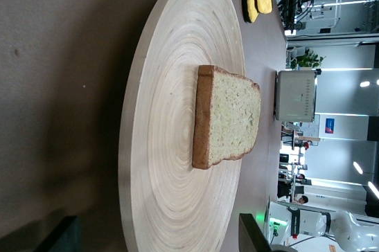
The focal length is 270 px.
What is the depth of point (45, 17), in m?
0.137
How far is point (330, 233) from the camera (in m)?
1.216
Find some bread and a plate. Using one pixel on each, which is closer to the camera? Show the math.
Bread: at (227, 119), depth ~ 32.9 cm
Plate: at (161, 178), depth ~ 23.7 cm
Compare the depths: 23.7 < 32.9
Answer: plate
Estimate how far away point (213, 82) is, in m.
0.296
